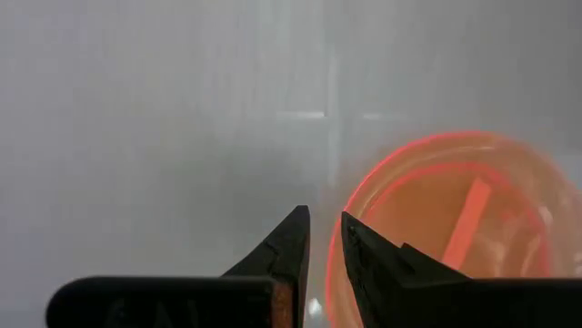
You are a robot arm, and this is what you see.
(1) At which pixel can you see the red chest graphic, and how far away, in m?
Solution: red chest graphic not visible
(2) Tell me the distance from the viewpoint to the spot at pixel (515, 196).
Solution: roughly 0.169m
